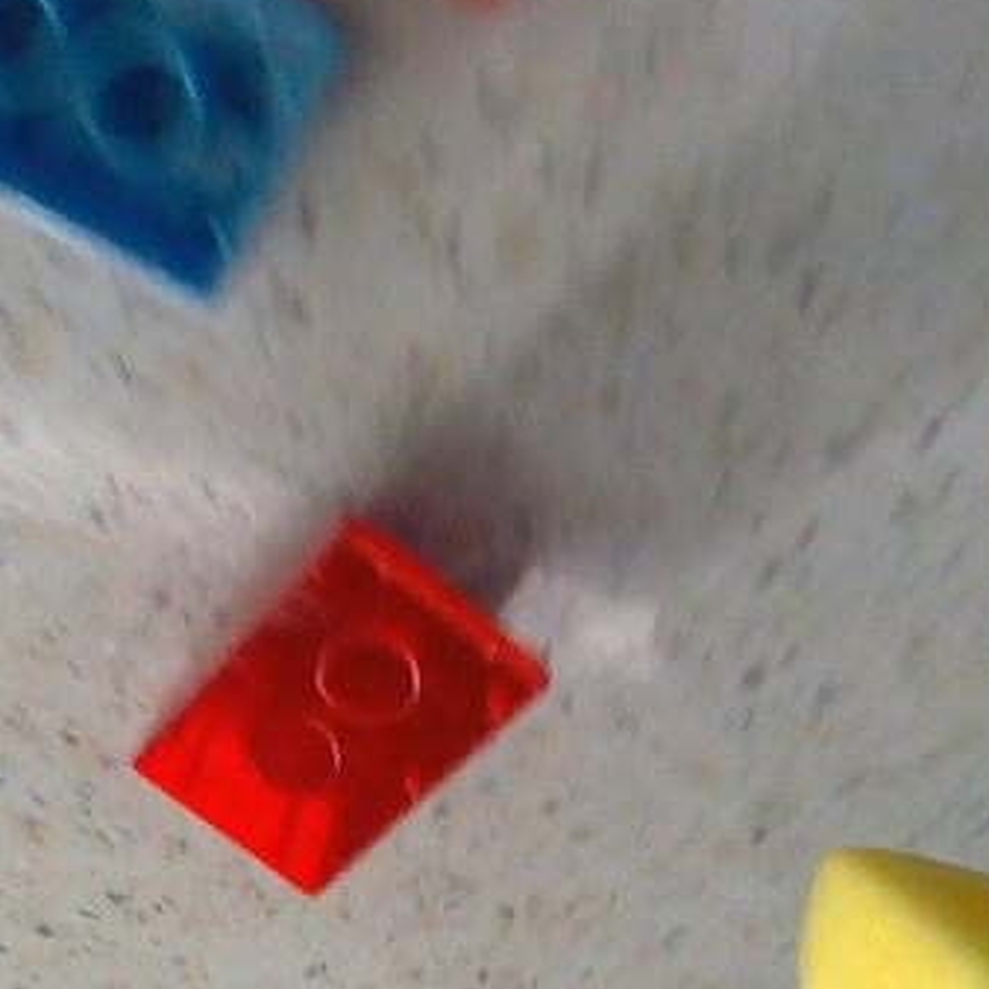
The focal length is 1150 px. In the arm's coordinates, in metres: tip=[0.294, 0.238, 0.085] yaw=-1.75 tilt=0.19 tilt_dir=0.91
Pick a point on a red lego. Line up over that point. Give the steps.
Red lego: at (338, 702)
Going straight down, the gripper lands at: (413, 627)
Gap right in the image ≈ -0.010 m
Gap up in the image ≈ -0.012 m
Image right, in the arm's axes = (cos(yaw), sin(yaw)) = (cos(-1.75), sin(-1.75)) = (-0.178, -0.984)
Image up, in the arm's axes = (-sin(yaw), cos(yaw)) = (0.984, -0.178)
Move = gap right · image right + gap up · image up = -0.010 · (-0.178, -0.984) + (-0.012) · (0.984, -0.178) = (-0.010, 0.012) m
Target = tip + move = (0.294, 0.238) + (-0.010, 0.012) = (0.284, 0.250) m
Distance to move = √((-0.010)² + 0.012²) = 0.016 m
Lined up before the move (within 0.02 m)? 0.016 < 0.02, so yes
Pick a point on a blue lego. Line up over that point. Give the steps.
Blue lego: at (22, 36)
Going straight down, the gripper lands at: (413, 627)
Gap right in the image ≈ -0.041 m
Gap up in the image ≈ 0.067 m
Image right, in the arm's axes = (cos(yaw), sin(yaw)) = (cos(-1.75), sin(-1.75)) = (-0.178, -0.984)
Image up, in the arm's axes = (-sin(yaw), cos(yaw)) = (0.984, -0.178)
Move = gap right · image right + gap up · image up = -0.041 · (-0.178, -0.984) + 0.067 · (0.984, -0.178) = (0.073, 0.028) m
Target = tip + move = (0.294, 0.238) + (0.073, 0.028) = (0.367, 0.266) m
Distance to move = √(0.073² + 0.028²) = 0.078 m
Lined up before the move (within 0.02 m)? 0.078 ≥ 0.02, so no
